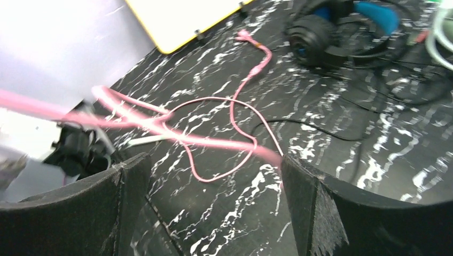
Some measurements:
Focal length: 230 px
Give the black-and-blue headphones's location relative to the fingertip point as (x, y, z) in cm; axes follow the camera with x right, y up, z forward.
(19.0, 16.6, 28.5)
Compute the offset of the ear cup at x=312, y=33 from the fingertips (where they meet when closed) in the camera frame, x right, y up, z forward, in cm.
(16.7, 19.9, 27.9)
